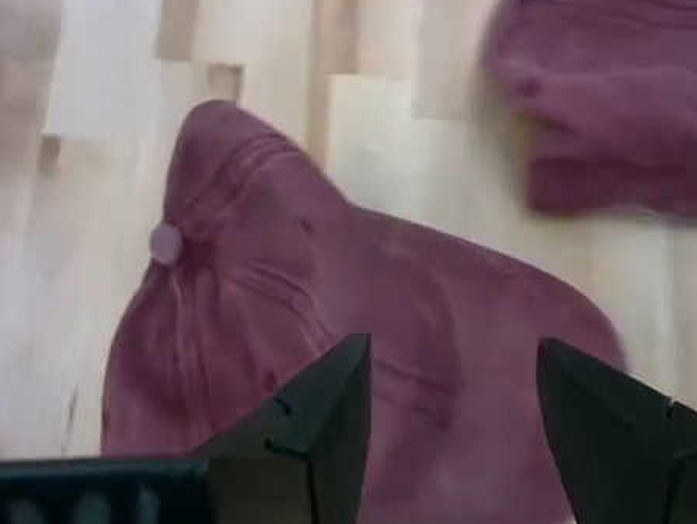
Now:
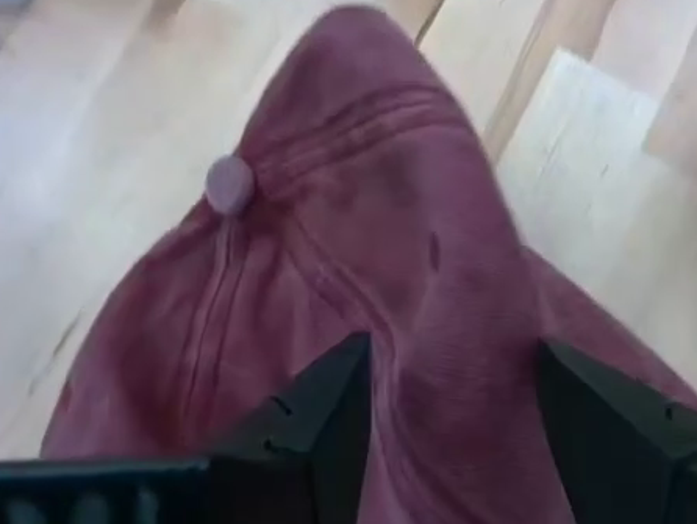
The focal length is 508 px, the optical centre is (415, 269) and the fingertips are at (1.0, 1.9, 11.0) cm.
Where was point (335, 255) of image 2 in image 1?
[250, 259]
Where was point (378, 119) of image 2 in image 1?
[242, 164]
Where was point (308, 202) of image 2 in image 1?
[222, 233]
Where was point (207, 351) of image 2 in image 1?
[190, 355]
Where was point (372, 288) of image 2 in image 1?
[281, 269]
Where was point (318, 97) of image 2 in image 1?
[202, 166]
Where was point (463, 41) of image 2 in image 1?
[267, 96]
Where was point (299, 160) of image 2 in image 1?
[205, 210]
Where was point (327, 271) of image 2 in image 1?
[250, 272]
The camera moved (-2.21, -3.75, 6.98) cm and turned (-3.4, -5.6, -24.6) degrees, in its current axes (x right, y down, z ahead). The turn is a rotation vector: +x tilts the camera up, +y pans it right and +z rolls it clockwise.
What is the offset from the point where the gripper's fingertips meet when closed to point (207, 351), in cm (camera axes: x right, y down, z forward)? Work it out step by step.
In image 1: (190, 355)
Lens distortion: small
Corrected for the turn = (190, 355) rotated by (3.4, 5.6, 24.6) degrees = (238, 236)
Parallax in y = 236 - 351 = -115 px
Pixels from centre = 236 - 269 = -33 px
Depth = (focal length * move down - pixels from centre * move ahead) / parallax = (508 * (-3.75) - (-33) * 6.98) / (-115) = (-1905 - (-230.34)) / (-115) = -1674.66 / (-115) = 14.6 cm
Right of the camera = (x - centre x) * depth / focal length = (207 - 415) * 14.6 / 508 = -6.0 cm
Down from the camera = (y - centre y) * depth / focal length = (351 - 269) * 14.6 / 508 = 2.4 cm
Offset = (right, down, depth) - fingertips = (-6.0, 2.4, 14.6) - (1.0, 1.9, 11.0) = (-7.0, 0.5, 3.6) cm
Would closing now pinch that exact spot? no
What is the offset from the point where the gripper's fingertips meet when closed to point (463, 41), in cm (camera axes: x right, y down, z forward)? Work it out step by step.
In image 1: (267, 96)
Lens distortion: small
Corrected for the turn = (267, 96) rotated by (3.4, 5.6, 24.6) degrees = (407, 29)
Parallax in x = 407 - 463 = -56 px
Pixels from centre = 407 - 415 = -8 px
Depth = (focal length * move right - pixels from centre * move ahead) / parallax = (508 * (-2.21) - (-8) * 6.98) / (-56) = (-1122.68 - (-55.84)) / (-56) = -1066.84 / (-56) = 19.1 cm
Right of the camera = (x - centre x) * depth / focal length = (463 - 415) * 19.1 / 508 = 1.8 cm
Down from the camera = (y - centre y) * depth / focal length = (41 - 269) * 19.1 / 508 = -8.6 cm
Offset = (right, down, depth) - fingertips = (1.8, -8.6, 19.1) - (1.0, 1.9, 11.0) = (0.8, -10.5, 8.1) cm
Would closing now pinch that exact spot? no
